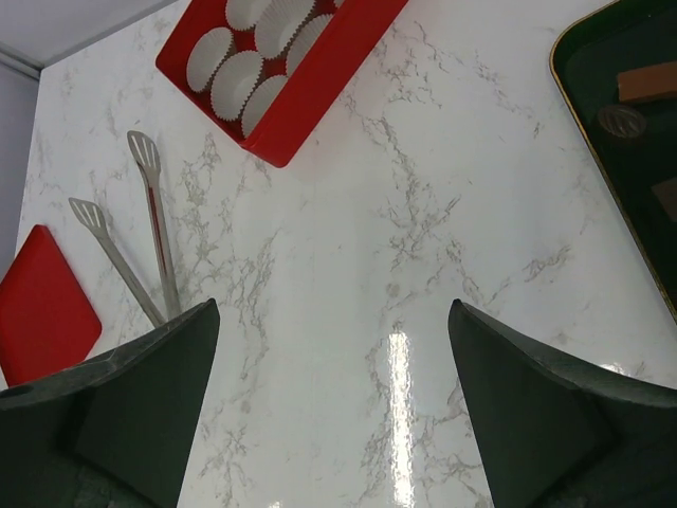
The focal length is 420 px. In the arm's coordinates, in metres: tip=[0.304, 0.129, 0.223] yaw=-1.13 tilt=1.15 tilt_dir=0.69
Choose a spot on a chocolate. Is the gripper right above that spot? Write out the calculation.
Chocolate: pixel (624, 122)
Where the gripper would land: (460, 330)
Error right in the image ≈ 0.127 m
Error up in the image ≈ 0.137 m
Image right, in the arm's axes = (cos(yaw), sin(yaw)) = (cos(-1.13), sin(-1.13)) = (0.427, -0.904)
Image up, in the arm's axes = (-sin(yaw), cos(yaw)) = (0.904, 0.427)
Move = error right × image right + error up × image up = 0.127 × (0.427, -0.904) + 0.137 × (0.904, 0.427) = (0.178, -0.056) m
Goal = tip + move = (0.304, 0.129) + (0.178, -0.056) = (0.482, 0.073) m
Distance to move = √(0.178² + (-0.056)²) = 0.187 m
Lined up (within 0.02 m)? 0.187 ≥ 0.02, so no
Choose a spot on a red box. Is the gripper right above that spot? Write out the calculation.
Red box: pixel (361, 21)
Where the gripper would land: (460, 330)
Error right in the image ≈ -0.058 m
Error up in the image ≈ 0.280 m
Image right, in the arm's axes = (cos(yaw), sin(yaw)) = (cos(-1.13), sin(-1.13)) = (0.427, -0.904)
Image up, in the arm's axes = (-sin(yaw), cos(yaw)) = (0.904, 0.427)
Move = error right × image right + error up × image up = -0.058 × (0.427, -0.904) + 0.280 × (0.904, 0.427) = (0.228, 0.172) m
Goal = tip + move = (0.304, 0.129) + (0.228, 0.172) = (0.532, 0.301) m
Distance to move = √(0.228² + 0.172²) = 0.286 m
Lined up (within 0.02 m)? 0.286 ≥ 0.02, so no
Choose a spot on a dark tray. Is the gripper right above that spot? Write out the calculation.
Dark tray: pixel (630, 34)
Where the gripper would land: (460, 330)
Error right in the image ≈ 0.142 m
Error up in the image ≈ 0.209 m
Image right, in the arm's axes = (cos(yaw), sin(yaw)) = (cos(-1.13), sin(-1.13)) = (0.427, -0.904)
Image up, in the arm's axes = (-sin(yaw), cos(yaw)) = (0.904, 0.427)
Move = error right × image right + error up × image up = 0.142 × (0.427, -0.904) + 0.209 × (0.904, 0.427) = (0.250, -0.039) m
Goal = tip + move = (0.304, 0.129) + (0.250, -0.039) = (0.554, 0.090) m
Distance to move = √(0.250² + (-0.039)²) = 0.253 m
Lined up (within 0.02 m)? 0.253 ≥ 0.02, so no
